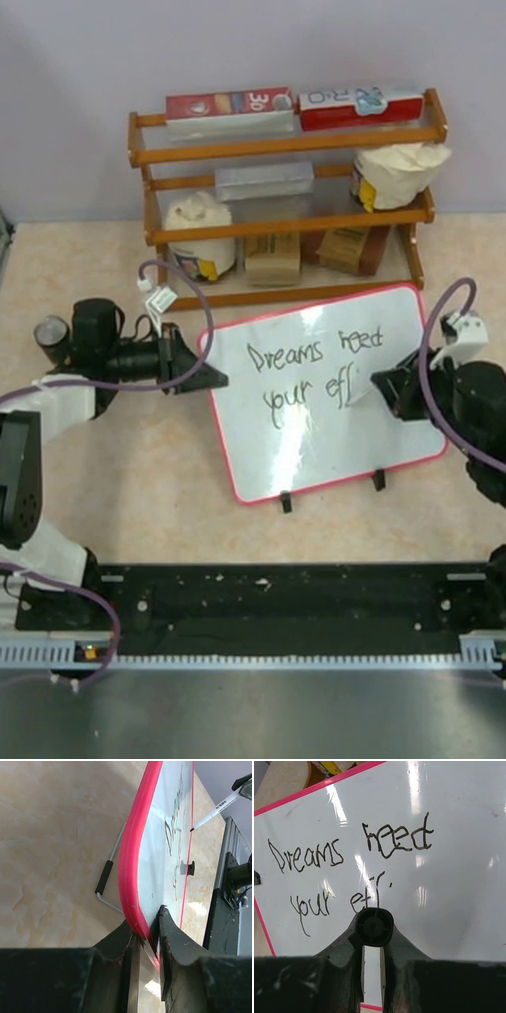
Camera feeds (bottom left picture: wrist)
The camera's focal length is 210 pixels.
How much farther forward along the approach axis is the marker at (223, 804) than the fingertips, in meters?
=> 0.182
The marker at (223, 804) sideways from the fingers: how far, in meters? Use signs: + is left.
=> -0.100
